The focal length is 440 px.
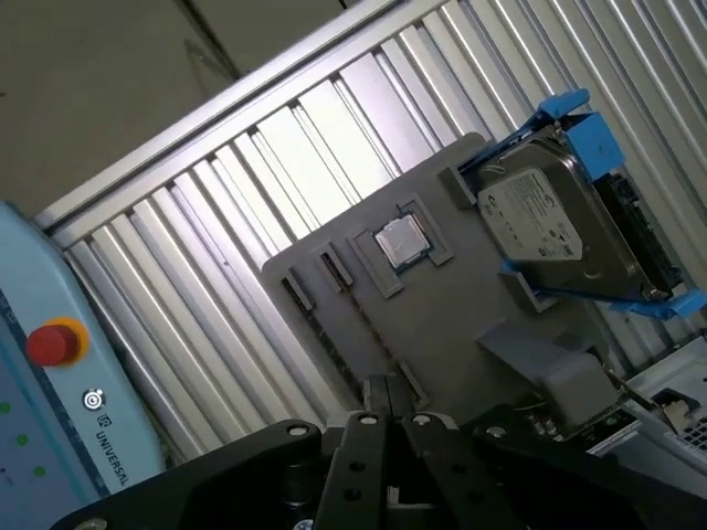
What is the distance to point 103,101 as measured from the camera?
40.50 inches

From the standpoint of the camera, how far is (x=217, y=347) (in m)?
0.357

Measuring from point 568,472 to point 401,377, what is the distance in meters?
0.260

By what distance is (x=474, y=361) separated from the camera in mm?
353

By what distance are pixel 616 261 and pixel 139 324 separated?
0.339m

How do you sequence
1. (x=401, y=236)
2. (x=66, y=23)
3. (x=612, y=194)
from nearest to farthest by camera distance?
(x=612, y=194) → (x=401, y=236) → (x=66, y=23)

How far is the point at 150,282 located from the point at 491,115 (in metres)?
0.307

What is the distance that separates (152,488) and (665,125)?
0.429m

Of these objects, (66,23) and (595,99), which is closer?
(595,99)

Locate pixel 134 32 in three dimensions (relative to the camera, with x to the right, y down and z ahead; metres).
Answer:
(-0.520, -0.561, 1.019)

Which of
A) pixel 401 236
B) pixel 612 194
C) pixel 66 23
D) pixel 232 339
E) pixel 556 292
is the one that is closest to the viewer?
pixel 612 194

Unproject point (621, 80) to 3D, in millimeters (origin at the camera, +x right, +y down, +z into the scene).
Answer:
(216, -154, 350)

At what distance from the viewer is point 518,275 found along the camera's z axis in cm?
31.4

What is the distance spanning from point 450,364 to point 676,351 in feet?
0.620

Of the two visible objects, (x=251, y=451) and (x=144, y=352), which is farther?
(x=144, y=352)

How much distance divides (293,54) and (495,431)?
32.3 cm

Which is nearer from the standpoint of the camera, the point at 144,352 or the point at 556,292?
the point at 556,292

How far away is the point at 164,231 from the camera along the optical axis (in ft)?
1.153

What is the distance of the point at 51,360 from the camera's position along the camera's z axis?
302 millimetres

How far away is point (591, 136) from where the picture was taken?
19.5 cm

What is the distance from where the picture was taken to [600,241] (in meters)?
0.215

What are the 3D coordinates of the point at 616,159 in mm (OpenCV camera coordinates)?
(119, -50, 197)

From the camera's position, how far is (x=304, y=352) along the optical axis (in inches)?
14.10
